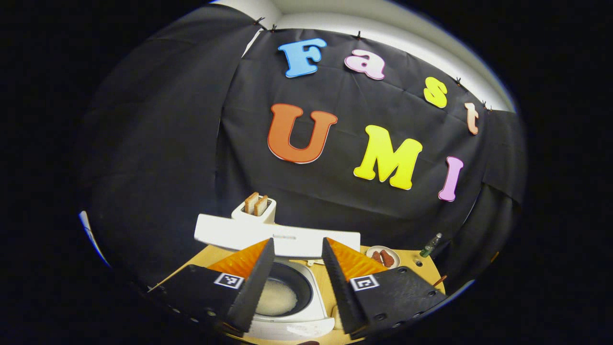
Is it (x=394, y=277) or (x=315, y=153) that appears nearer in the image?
(x=394, y=277)

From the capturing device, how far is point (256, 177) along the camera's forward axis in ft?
2.289

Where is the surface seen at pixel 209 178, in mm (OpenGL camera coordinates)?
(-486, -21, -653)

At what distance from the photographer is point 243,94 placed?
602mm

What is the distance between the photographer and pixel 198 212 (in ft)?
2.068

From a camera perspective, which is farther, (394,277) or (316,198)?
(316,198)

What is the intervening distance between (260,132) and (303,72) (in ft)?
1.322

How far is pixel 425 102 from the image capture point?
525 millimetres

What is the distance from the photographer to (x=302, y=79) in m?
0.599

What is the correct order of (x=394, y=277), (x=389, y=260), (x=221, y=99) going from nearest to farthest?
(x=394, y=277), (x=389, y=260), (x=221, y=99)

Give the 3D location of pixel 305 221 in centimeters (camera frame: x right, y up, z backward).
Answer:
(-0.5, -26.0, -72.4)

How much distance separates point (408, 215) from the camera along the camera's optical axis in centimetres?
67.1

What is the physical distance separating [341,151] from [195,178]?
697mm

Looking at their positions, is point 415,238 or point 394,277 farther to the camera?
point 415,238

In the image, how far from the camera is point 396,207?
2.221ft

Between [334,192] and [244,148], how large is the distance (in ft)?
1.585

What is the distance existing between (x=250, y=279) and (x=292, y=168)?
0.624 metres

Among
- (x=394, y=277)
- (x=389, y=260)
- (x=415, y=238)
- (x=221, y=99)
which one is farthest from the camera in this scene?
(x=415, y=238)

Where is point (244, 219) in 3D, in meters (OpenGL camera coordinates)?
(-0.195, -0.161, -0.436)

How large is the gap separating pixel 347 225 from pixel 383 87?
2.630ft

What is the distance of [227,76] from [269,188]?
67.3 cm

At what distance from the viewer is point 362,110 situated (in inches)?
23.90

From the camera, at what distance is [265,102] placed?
0.634 m
